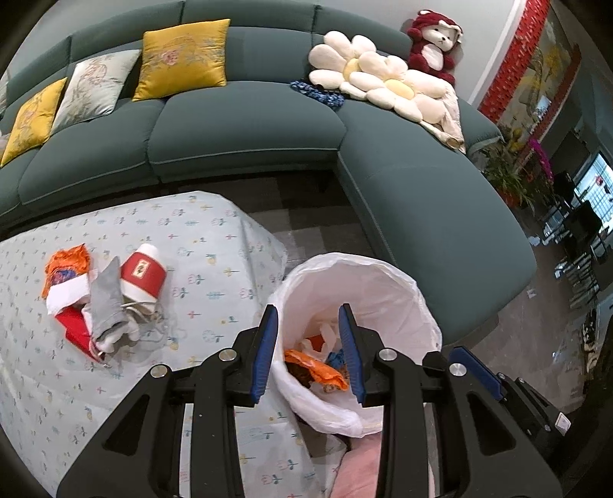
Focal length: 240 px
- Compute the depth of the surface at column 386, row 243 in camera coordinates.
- 61.9 cm
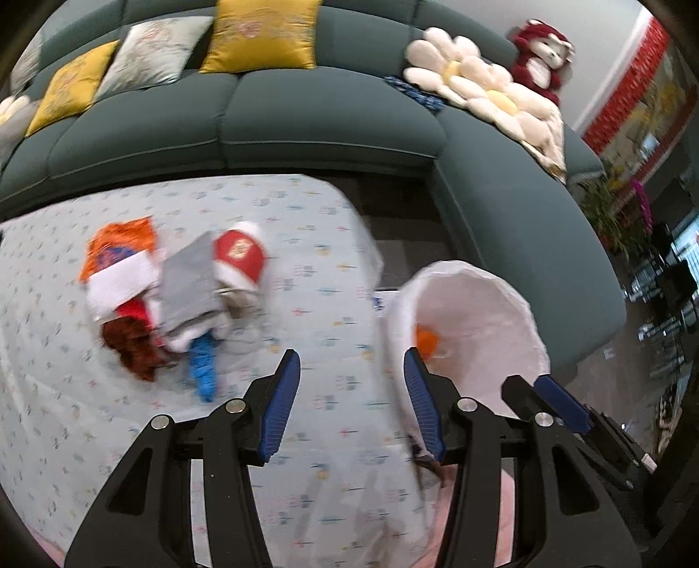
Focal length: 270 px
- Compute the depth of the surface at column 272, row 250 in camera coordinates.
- 32.1 cm
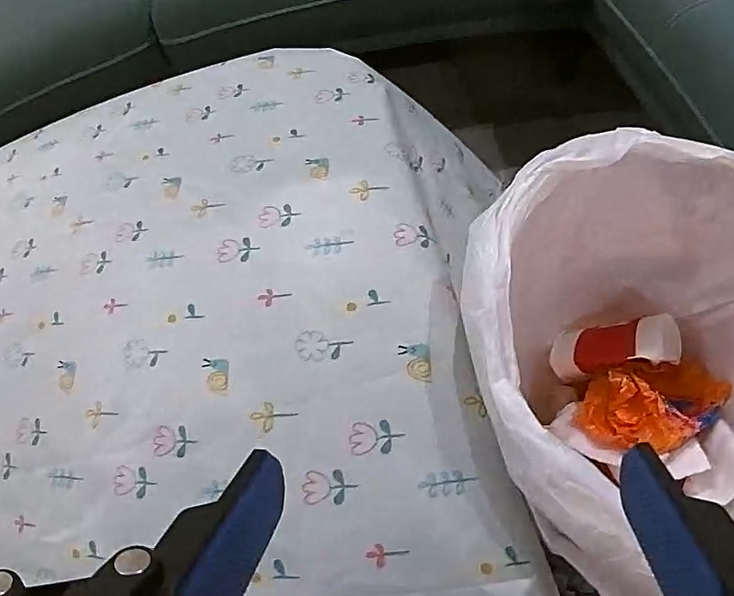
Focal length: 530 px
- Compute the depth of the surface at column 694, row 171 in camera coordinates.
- 26.6 cm
